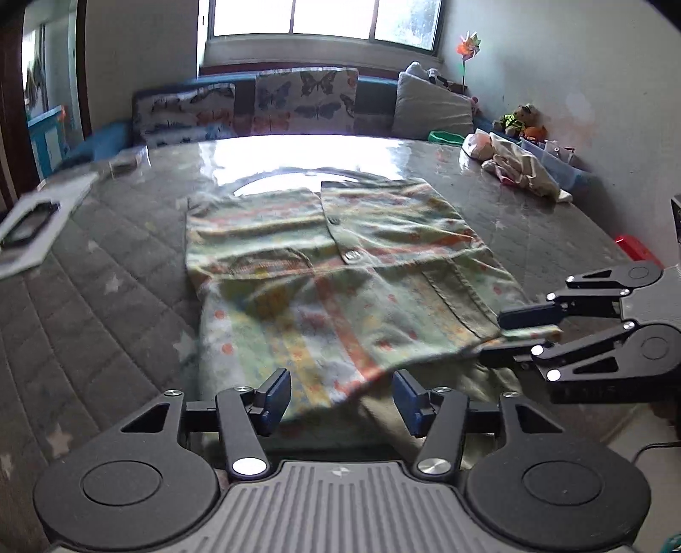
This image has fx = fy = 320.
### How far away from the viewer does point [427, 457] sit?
Close to 6.3 centimetres.

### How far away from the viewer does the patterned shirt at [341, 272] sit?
Close to 25.7 centimetres.

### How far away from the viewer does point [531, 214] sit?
Close to 46.5 centimetres.

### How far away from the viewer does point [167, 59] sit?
Close to 127.5 centimetres.

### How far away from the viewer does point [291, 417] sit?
Close to 17.0 centimetres.

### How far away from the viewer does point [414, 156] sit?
Close to 58.4 centimetres.

